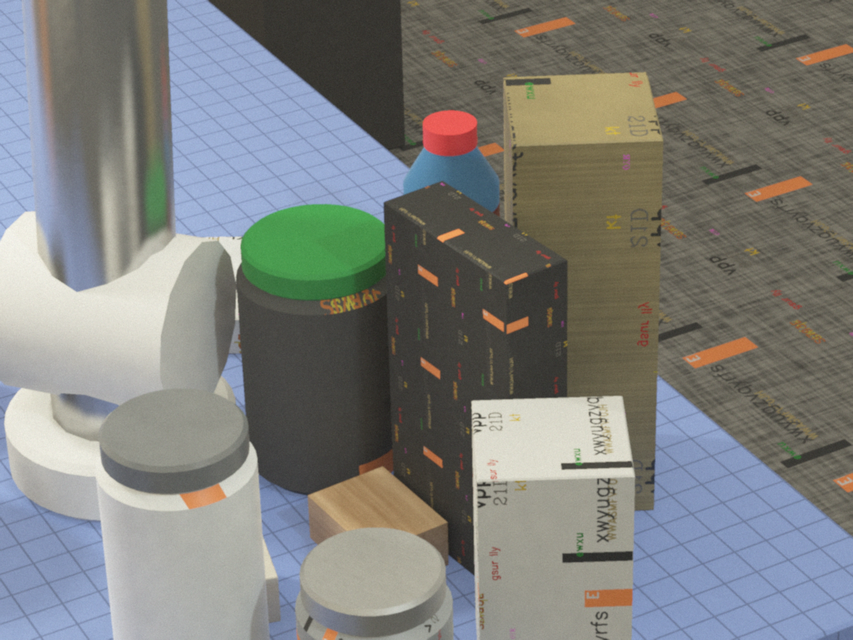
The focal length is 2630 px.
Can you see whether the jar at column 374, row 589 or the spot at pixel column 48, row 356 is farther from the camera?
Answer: The spot at pixel column 48, row 356.
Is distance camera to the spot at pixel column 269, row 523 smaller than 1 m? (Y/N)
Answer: N.
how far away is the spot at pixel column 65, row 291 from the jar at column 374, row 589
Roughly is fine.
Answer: 0.3 m.
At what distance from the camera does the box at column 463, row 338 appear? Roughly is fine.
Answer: 1.2 m.
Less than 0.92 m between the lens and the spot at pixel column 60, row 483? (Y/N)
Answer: N.
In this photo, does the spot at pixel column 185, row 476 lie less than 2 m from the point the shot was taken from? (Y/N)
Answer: Y.
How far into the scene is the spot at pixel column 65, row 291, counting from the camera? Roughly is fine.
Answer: 1.3 m.
